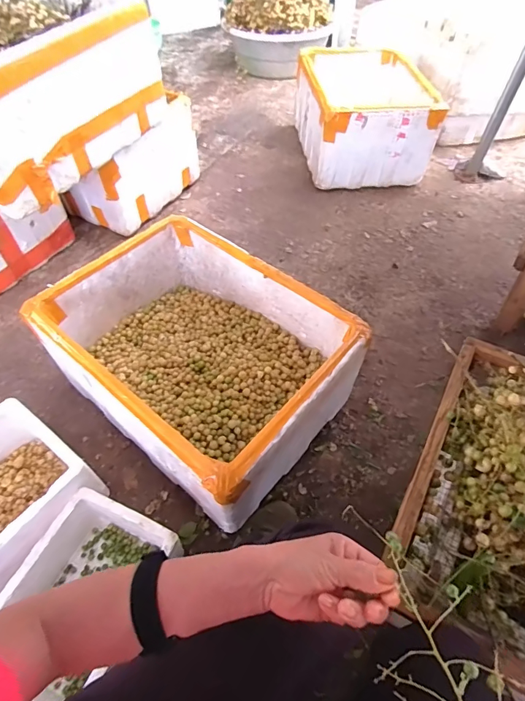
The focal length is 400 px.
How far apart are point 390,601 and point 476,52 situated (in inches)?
70.34

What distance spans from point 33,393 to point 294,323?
0.66 metres

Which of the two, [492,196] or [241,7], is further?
[241,7]

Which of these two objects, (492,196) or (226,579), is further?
(492,196)

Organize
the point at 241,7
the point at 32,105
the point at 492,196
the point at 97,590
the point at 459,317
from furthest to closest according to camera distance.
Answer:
the point at 241,7
the point at 492,196
the point at 459,317
the point at 32,105
the point at 97,590

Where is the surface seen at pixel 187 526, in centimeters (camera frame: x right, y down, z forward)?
(-15.5, 36.5, 83.2)

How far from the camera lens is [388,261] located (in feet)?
4.35

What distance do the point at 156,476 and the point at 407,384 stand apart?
2.177 feet

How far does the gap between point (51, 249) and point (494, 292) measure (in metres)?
1.37

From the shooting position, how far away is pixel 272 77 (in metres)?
1.97

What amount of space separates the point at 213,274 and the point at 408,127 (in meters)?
0.90

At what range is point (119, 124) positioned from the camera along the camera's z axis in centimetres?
105.7

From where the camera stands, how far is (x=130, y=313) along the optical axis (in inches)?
40.16

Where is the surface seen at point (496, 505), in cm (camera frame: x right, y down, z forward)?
(29.8, 19.7, 51.3)

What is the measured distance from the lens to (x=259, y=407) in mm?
814

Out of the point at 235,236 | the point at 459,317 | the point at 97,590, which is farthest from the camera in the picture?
the point at 235,236

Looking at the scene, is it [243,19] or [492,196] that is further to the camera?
[243,19]

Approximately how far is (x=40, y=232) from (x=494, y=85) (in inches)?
66.41

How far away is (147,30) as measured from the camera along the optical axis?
0.99m

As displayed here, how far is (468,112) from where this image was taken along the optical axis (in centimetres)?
159.8

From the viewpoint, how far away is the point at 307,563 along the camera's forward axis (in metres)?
0.34

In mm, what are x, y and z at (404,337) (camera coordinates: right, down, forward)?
(407, -38, 1151)

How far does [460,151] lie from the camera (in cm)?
173.2
